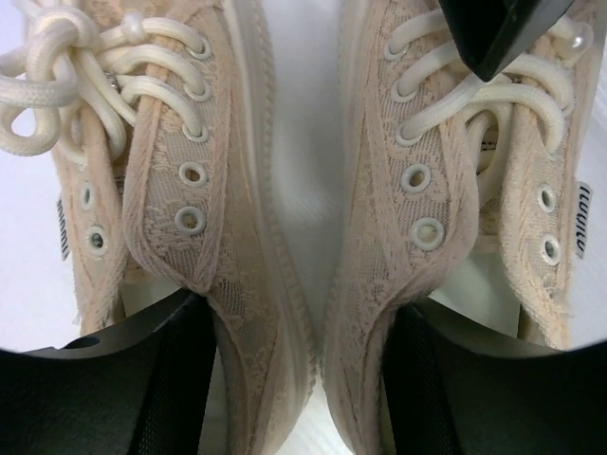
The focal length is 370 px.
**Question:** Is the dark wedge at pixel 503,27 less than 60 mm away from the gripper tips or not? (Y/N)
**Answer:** N

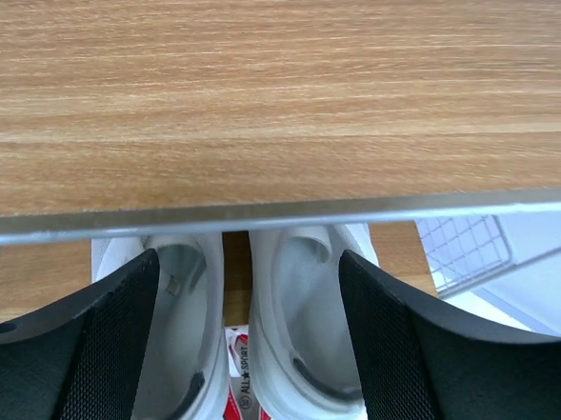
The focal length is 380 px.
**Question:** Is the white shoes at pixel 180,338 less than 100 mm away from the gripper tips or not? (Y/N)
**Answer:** Y

